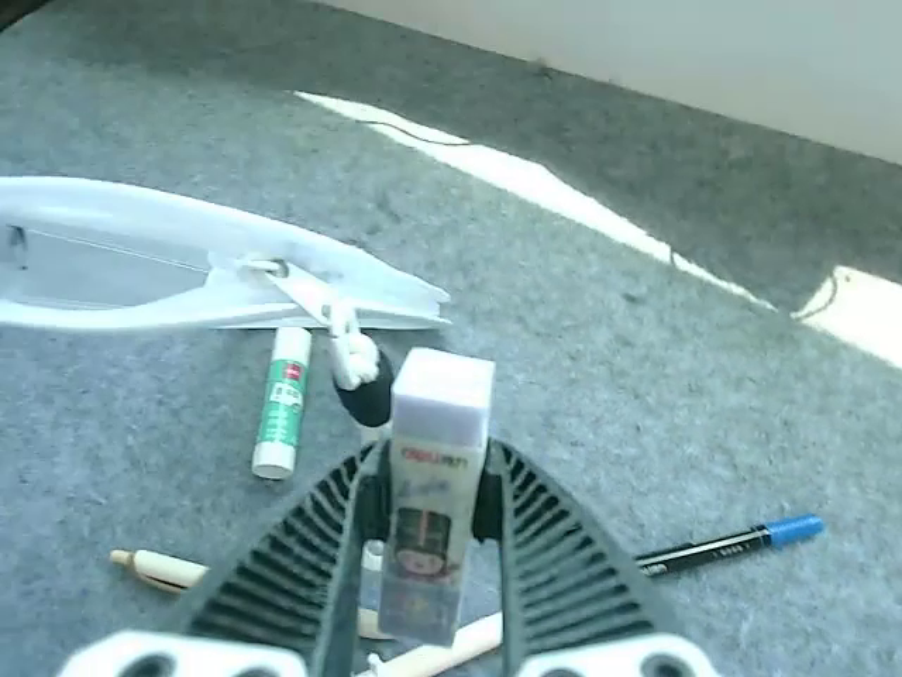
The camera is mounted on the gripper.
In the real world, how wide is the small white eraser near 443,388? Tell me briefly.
Best guess: 1.6 centimeters.
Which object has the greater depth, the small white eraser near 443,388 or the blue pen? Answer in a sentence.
The blue pen is the farther one.
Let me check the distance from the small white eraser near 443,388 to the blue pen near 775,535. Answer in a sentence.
I get 23.3 centimeters.
